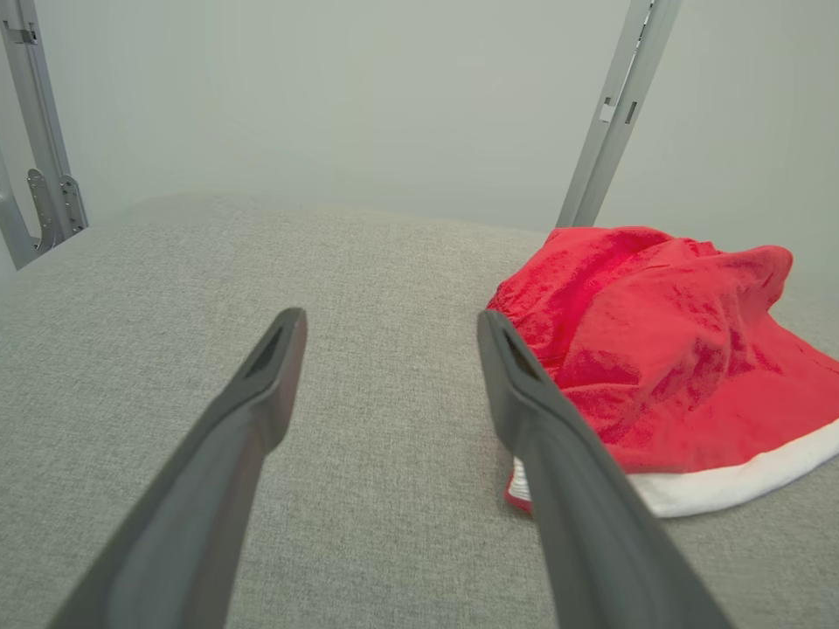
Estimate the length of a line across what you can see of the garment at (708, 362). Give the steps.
Physical size ≈ 19.5 cm
Edge pixels: (600, 228), (799, 475)
Size in pixels = sqrt((799 - 600)^2 + (475 - 228)^2) = 317 px
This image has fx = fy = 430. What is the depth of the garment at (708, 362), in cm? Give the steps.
Depth = focal length * physical size / size in pixels = 430 * 19.5 / 317 = 26.5 cm
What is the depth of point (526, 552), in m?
0.192
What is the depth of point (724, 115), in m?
0.686
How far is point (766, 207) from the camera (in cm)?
75.3
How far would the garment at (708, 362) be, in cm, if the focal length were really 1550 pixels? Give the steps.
Depth = focal length * physical size / size in pixels = 1550 * 19.5 / 317 = 95.3 cm
